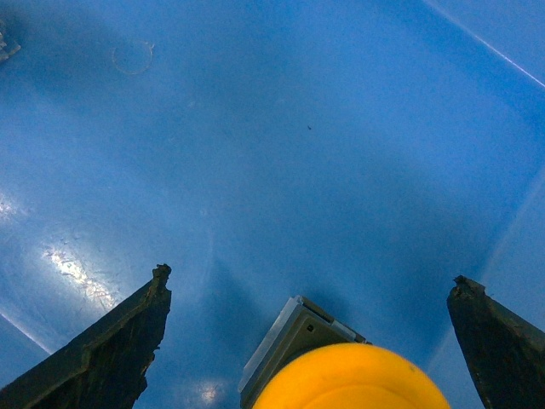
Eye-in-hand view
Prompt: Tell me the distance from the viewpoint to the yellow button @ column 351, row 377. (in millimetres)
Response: Roughly 67mm from the viewpoint.

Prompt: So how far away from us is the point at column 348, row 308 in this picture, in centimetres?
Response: The camera is 12.8cm from the point at column 348, row 308.

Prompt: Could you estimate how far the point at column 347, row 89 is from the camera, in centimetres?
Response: Close to 14.2cm.

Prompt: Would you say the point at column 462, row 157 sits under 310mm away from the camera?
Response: Yes

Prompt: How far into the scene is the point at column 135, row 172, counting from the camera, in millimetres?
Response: The depth is 129mm.

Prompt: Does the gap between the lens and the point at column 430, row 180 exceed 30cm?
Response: No

